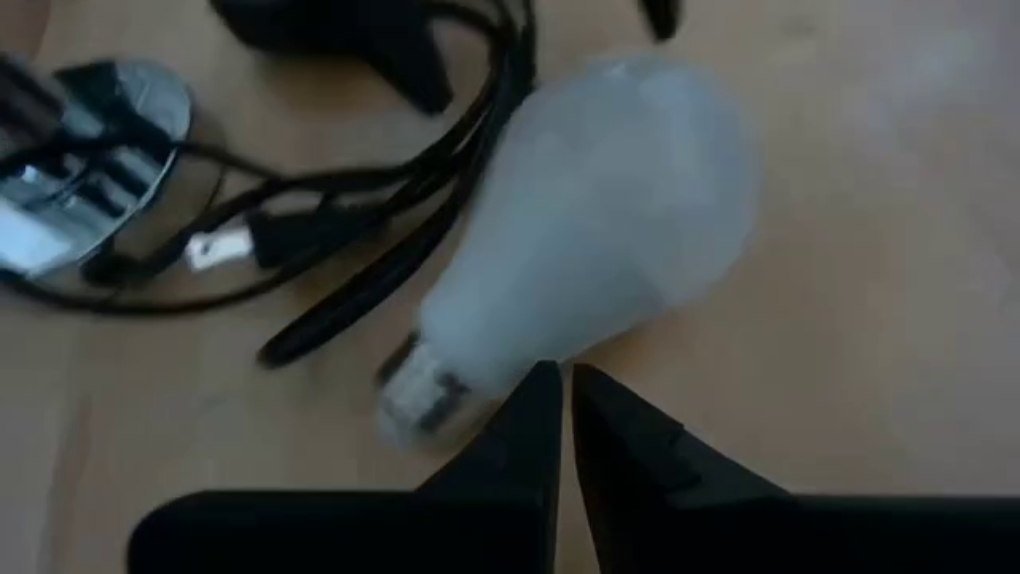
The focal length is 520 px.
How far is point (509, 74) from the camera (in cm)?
17.9
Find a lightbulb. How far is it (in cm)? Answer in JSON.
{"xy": [611, 224], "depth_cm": 10.8}
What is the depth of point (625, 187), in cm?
10.8
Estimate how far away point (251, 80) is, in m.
0.210
